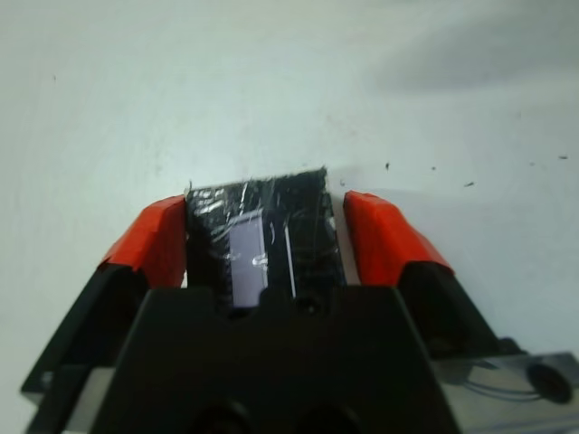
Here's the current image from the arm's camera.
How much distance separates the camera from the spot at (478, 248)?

Roughly 4 inches from the viewpoint.

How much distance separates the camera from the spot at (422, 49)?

Roughly 5 inches from the viewpoint.

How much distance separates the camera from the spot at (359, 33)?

Roughly 5 inches from the viewpoint.

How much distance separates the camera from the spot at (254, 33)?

Roughly 6 inches from the viewpoint.

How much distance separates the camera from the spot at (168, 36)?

Roughly 6 inches from the viewpoint.

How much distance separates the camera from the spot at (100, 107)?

Roughly 6 inches from the viewpoint.

